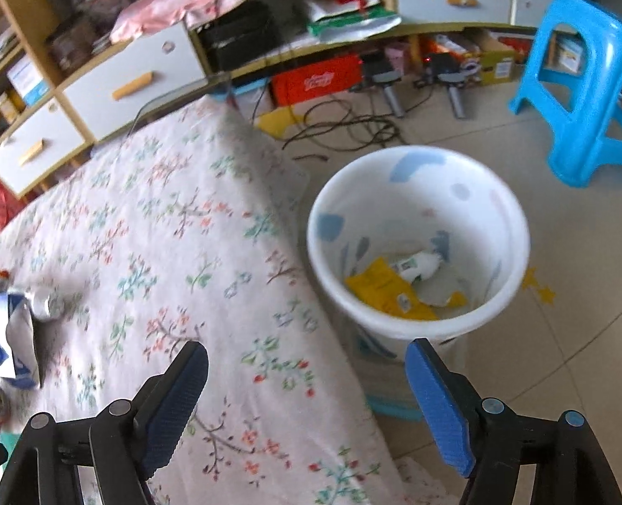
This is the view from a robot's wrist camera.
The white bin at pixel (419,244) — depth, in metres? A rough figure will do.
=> That's 0.35 metres.
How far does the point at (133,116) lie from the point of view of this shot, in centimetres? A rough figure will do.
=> I'd estimate 59 centimetres.
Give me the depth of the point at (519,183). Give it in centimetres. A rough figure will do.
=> About 54 centimetres from the camera.
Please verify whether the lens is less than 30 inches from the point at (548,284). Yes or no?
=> yes
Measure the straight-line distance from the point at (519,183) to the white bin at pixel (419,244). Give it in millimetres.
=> They're about 419 millimetres apart.
